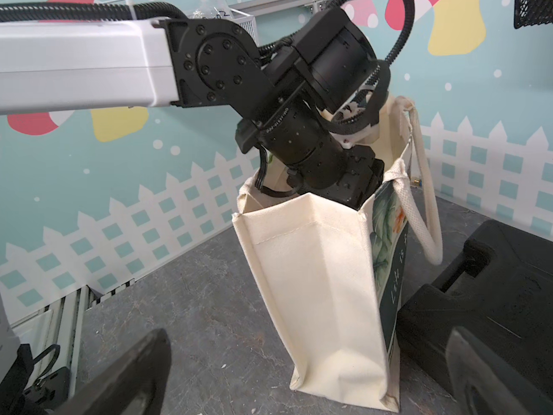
the canvas bag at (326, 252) forward distance from tips along the gripper's pointing direction	13.7 centimetres
left or right from the gripper to the canvas bag	right
